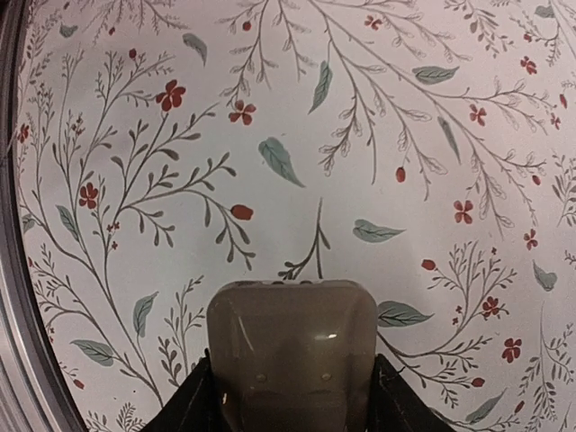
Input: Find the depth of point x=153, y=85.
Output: 16.3 centimetres
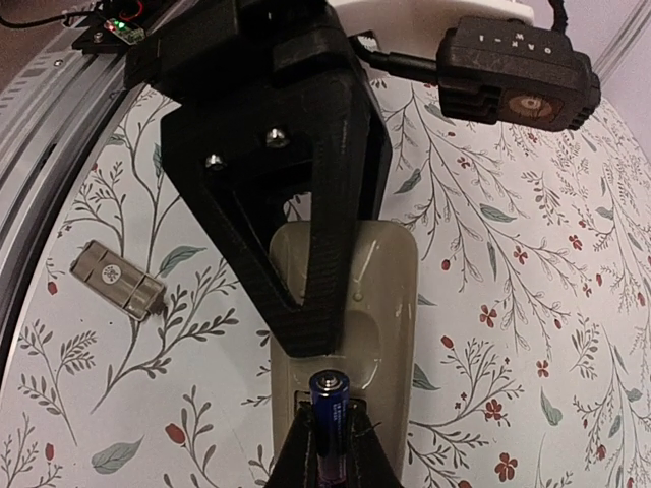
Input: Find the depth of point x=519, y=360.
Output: 18.4 centimetres
